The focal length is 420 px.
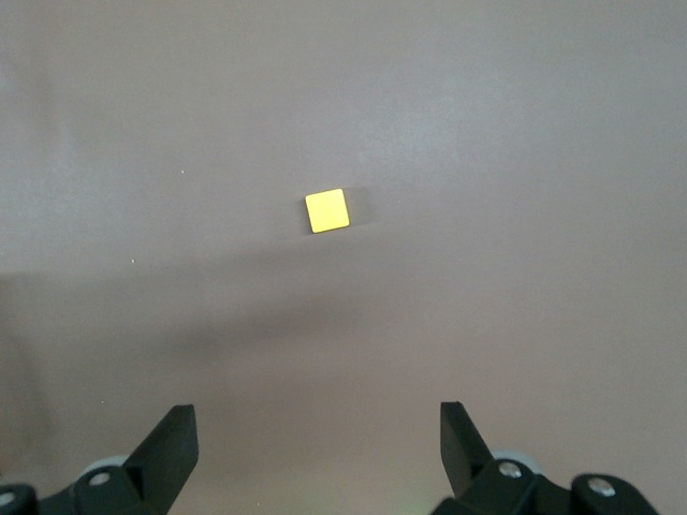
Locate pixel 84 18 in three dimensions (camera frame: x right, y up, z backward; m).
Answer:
(-0.357, 0.328, -0.561)

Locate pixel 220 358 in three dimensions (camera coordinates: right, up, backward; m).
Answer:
(-0.194, -0.154, -0.641)

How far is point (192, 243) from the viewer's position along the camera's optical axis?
2.004 ft

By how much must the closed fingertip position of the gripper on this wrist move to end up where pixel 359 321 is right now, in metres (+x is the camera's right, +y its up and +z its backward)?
(0.030, -0.034, -0.462)

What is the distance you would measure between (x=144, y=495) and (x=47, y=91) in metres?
0.660

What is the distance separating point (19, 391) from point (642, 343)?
3.193 feet

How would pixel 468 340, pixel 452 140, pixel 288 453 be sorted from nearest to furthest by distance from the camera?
pixel 452 140, pixel 468 340, pixel 288 453

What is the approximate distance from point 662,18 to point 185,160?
0.671 metres

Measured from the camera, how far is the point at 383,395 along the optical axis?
64.5 cm

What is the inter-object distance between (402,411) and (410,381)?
0.171 feet

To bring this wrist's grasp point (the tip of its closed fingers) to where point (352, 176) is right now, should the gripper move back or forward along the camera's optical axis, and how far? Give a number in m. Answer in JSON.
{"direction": "forward", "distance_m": 0.425}

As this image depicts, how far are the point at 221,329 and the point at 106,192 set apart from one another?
261 millimetres

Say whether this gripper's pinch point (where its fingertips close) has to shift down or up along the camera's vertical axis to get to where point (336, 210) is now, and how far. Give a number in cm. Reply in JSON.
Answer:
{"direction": "up", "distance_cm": 12.4}

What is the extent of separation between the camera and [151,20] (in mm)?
560

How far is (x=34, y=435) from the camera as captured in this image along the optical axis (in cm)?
67.1

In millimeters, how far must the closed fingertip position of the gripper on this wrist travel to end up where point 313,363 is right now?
487

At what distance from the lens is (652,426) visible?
25.31 inches

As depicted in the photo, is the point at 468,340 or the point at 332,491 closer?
the point at 468,340

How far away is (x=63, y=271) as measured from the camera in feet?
2.042

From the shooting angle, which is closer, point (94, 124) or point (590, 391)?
point (94, 124)

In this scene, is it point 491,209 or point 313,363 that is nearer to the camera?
point 491,209

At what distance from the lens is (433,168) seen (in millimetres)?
585

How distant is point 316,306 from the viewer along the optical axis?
2.045ft

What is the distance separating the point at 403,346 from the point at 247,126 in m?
0.393

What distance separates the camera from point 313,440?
66.2 cm

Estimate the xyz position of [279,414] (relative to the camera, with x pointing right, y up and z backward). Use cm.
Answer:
(-10.5, -24.6, -65.5)

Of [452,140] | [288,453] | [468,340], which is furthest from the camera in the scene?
[288,453]
